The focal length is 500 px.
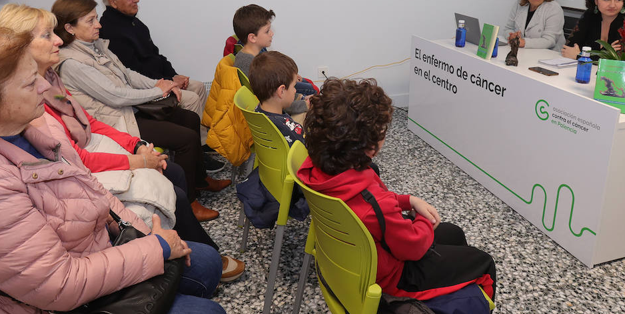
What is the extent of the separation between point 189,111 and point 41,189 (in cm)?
200

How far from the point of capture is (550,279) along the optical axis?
2.30 m

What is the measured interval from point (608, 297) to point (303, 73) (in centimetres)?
292

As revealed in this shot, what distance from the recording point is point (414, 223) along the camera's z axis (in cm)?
149

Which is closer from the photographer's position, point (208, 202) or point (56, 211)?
point (56, 211)

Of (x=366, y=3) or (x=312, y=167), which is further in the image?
(x=366, y=3)

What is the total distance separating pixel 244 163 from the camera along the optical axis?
327cm

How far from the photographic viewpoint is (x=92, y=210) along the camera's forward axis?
1.27 m

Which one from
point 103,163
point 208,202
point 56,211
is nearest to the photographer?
point 56,211

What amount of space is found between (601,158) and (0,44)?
226 centimetres

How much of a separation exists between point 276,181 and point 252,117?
0.27 metres

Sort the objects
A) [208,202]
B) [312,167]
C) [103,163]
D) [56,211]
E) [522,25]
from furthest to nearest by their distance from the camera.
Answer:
[522,25]
[208,202]
[103,163]
[312,167]
[56,211]

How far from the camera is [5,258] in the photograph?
1.05 meters

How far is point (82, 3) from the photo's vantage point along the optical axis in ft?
8.02

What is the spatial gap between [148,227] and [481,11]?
4198 mm

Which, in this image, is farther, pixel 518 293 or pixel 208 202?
pixel 208 202

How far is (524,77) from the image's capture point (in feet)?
8.78

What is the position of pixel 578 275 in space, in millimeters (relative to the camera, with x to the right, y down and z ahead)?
(1201, 534, 2326)

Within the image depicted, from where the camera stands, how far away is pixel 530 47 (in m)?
3.60

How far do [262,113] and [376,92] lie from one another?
0.59 metres

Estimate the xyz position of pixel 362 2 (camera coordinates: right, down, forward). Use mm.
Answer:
(444, -1370, 4370)

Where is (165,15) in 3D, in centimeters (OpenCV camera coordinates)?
(-115, -111, 384)

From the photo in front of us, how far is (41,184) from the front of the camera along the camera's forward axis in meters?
1.18
